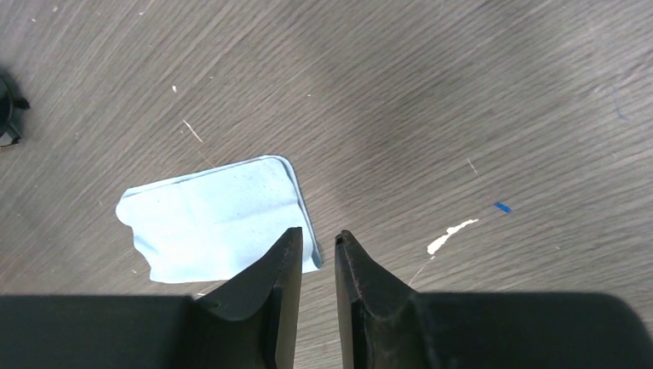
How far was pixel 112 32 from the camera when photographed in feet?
0.68

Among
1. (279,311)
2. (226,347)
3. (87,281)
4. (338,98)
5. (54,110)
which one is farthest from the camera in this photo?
(87,281)

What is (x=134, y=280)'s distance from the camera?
0.27 m

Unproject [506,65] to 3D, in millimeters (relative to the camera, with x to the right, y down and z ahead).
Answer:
(71, -47, 146)

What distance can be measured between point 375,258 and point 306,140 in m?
0.07

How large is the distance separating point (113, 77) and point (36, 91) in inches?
2.87

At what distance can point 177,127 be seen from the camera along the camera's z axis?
0.694 feet

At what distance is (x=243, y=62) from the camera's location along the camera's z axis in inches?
7.25

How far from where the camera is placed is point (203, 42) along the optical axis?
0.19 metres

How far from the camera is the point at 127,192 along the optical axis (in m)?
0.24

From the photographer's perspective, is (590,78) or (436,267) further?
(436,267)

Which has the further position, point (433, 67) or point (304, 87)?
point (304, 87)

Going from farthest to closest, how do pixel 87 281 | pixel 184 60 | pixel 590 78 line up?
pixel 87 281 → pixel 184 60 → pixel 590 78

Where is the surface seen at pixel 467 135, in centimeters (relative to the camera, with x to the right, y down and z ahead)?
(6.1, -2.1, 15.9)

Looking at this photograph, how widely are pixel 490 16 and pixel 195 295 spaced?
0.24 metres

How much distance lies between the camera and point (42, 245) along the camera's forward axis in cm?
29.8

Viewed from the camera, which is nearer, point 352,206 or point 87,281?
point 352,206

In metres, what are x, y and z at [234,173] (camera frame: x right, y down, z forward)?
(-0.052, -0.006, 0.207)

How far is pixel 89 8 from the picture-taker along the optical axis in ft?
0.68

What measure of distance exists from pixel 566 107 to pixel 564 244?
0.194 feet

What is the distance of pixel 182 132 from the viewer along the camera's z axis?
211 millimetres

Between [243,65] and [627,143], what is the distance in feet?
0.55

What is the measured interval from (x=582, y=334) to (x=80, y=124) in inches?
11.08
